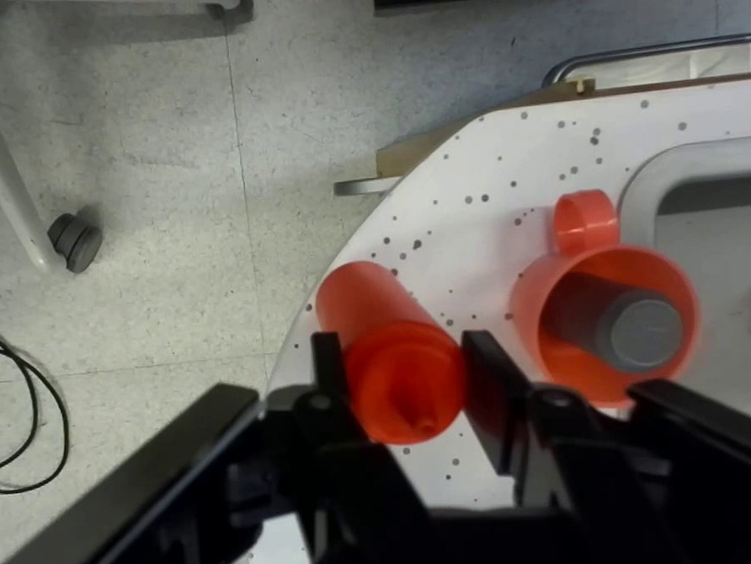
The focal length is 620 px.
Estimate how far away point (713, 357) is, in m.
0.32
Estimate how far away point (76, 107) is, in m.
0.78
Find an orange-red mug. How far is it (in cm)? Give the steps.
Location: (632, 266)
Opposite edges: (539, 368), (654, 251)
Apparent size = sqrt((654 - 539)**2 + (368 - 251)**2) = 164 px
True size ~ 5.3 cm
Distance = focal length * true size / apparent size = 620 * 5.3 / 164 = 20.0 cm
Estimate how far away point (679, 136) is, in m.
0.24
